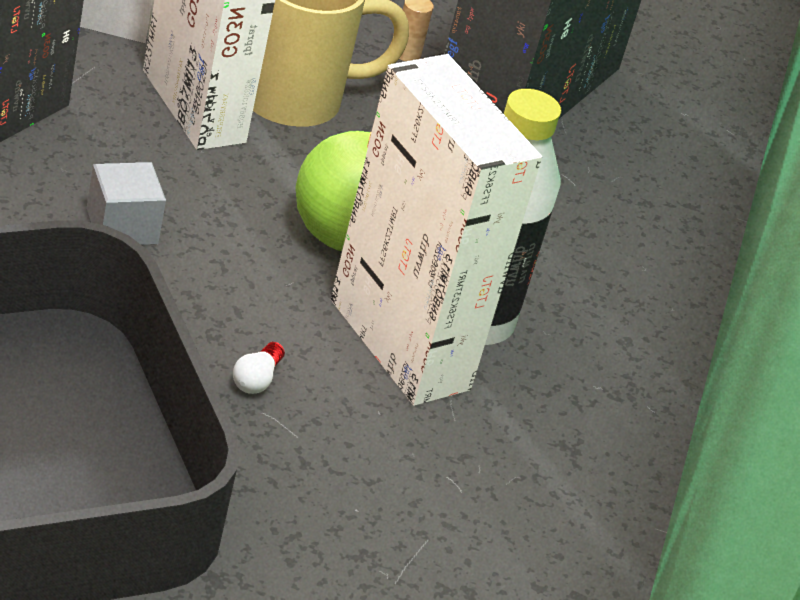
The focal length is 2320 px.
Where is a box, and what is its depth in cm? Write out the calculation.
Position in the image: (433, 227)
Edges: (397, 383), (472, 81)
Size in the image = √((472 − 397)² + (383 − 81)²) = 311 px
Physical size ≈ 18.1 cm
Distance from the camera = focal length × physical size ÷ size in the image = 2320 × 18.1 ÷ 311 = 135.0 cm
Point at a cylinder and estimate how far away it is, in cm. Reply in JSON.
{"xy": [416, 27], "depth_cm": 155.3}
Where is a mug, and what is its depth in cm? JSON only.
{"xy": [318, 57], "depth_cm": 145.6}
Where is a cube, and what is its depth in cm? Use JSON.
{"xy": [127, 200], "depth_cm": 133.9}
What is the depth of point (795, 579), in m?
0.665
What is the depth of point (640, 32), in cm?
166.1
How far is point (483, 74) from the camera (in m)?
1.474
